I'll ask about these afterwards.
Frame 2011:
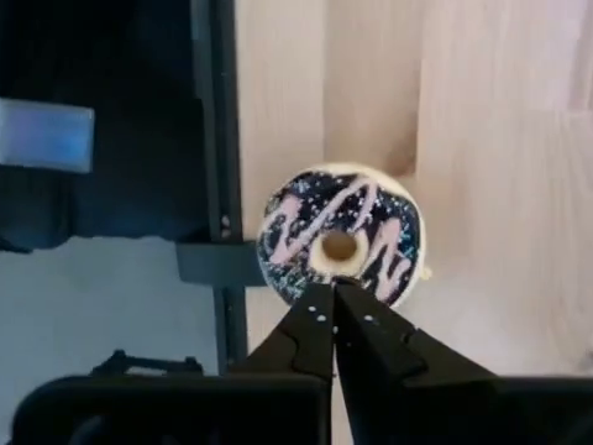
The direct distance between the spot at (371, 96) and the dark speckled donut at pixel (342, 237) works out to 71 mm.
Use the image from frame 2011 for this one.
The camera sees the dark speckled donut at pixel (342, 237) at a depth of 190 mm.
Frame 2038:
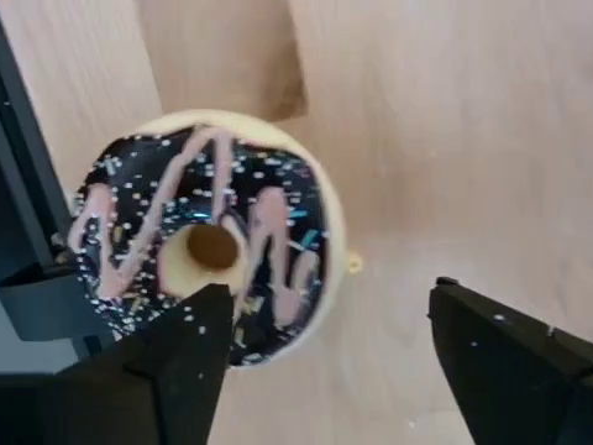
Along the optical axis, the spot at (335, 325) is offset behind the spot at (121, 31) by 24 mm.
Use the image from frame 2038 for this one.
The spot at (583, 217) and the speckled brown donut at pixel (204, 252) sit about 123 mm from each other.
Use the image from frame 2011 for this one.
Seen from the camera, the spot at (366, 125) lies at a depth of 200 mm.
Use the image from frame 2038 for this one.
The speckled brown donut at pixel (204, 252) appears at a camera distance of 126 mm.
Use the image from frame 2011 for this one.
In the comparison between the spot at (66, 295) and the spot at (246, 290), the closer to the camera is the spot at (246, 290).
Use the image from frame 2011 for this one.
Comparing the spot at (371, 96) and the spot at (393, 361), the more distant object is the spot at (371, 96).
